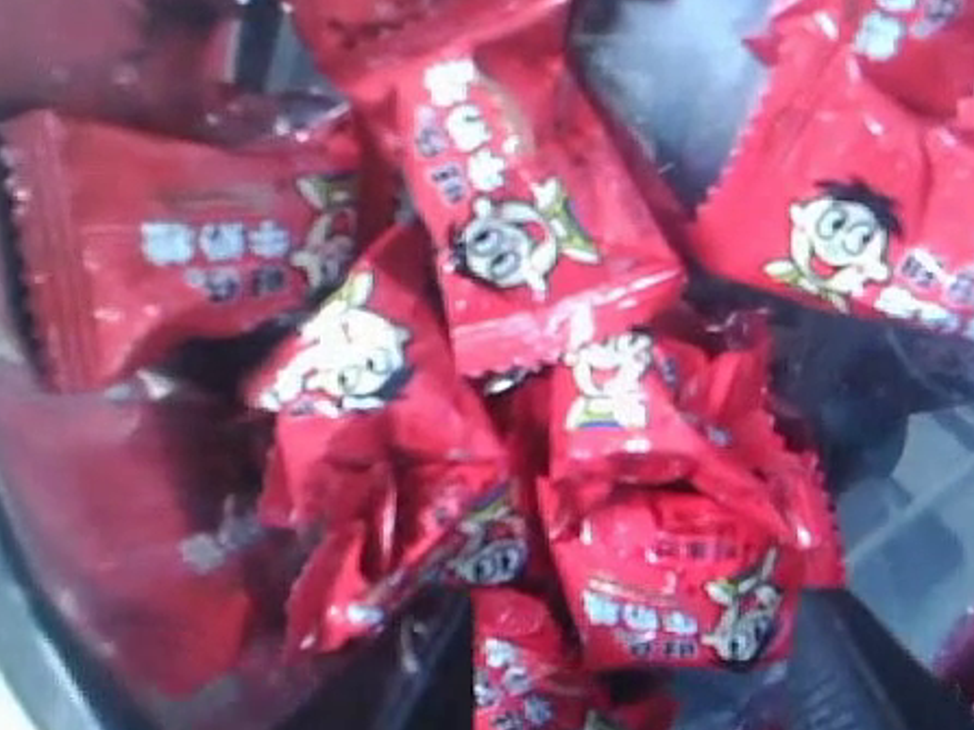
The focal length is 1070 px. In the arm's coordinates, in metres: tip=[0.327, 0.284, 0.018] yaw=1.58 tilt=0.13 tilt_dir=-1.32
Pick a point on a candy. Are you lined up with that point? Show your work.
Candy: at (157, 242)
Going straight down, the gripper lands at: (649, 600)
Error right in the image ≈ -0.051 m
Error up in the image ≈ 0.044 m
Image right, in the arm's axes = (cos(yaw), sin(yaw)) = (cos(1.58), sin(1.58)) = (-0.009, 1.000)
Image up, in the arm's axes = (-sin(yaw), cos(yaw)) = (-1.000, -0.009)
Move = error right · image right + error up · image up = -0.051 · (-0.009, 1.000) + 0.044 · (-1.000, -0.009) = (-0.044, -0.051) m
Target = tip + move = (0.327, 0.284) + (-0.044, -0.051) = (0.283, 0.233) m
Length of the move = √((-0.044)² + (-0.051)²) = 0.067 m
Lined up (within 0.02 m)? 0.067 ≥ 0.02, so no
